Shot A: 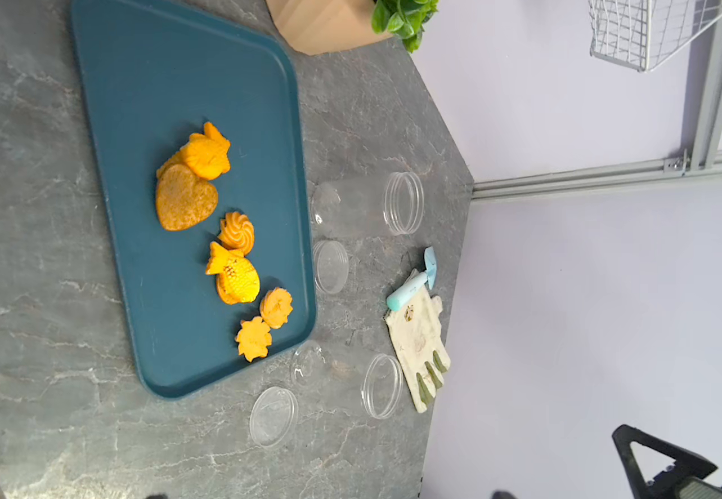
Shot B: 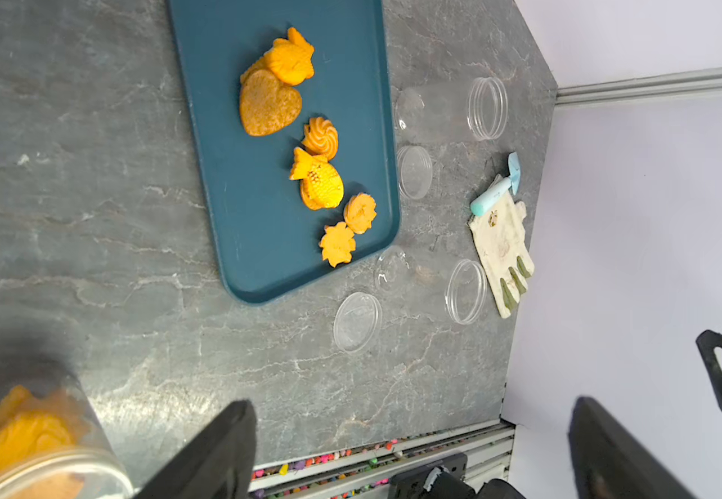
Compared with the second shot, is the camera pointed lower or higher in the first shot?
Higher
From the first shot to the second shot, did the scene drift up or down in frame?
Up
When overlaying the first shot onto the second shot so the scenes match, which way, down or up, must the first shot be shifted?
Up
